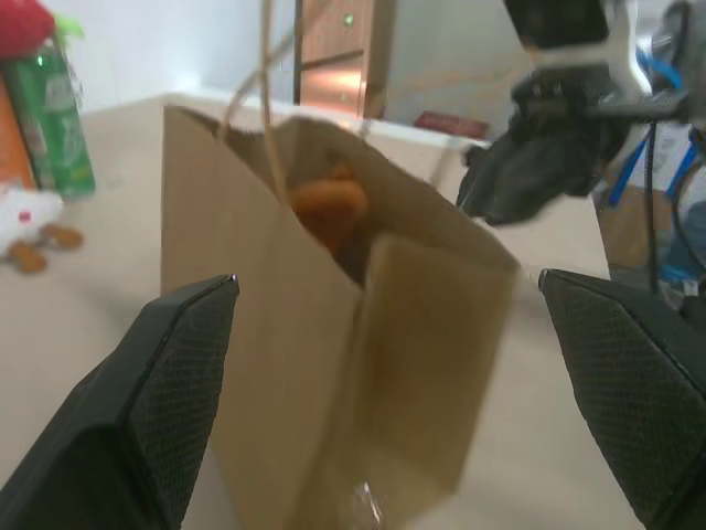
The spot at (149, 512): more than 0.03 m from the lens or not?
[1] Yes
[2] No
[1] Yes
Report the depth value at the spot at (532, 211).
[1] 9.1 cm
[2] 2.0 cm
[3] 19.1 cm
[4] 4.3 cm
[3] 19.1 cm
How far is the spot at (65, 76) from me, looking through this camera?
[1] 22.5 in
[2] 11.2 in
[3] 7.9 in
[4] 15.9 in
[4] 15.9 in
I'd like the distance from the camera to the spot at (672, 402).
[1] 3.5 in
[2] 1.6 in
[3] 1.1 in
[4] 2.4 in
[4] 2.4 in
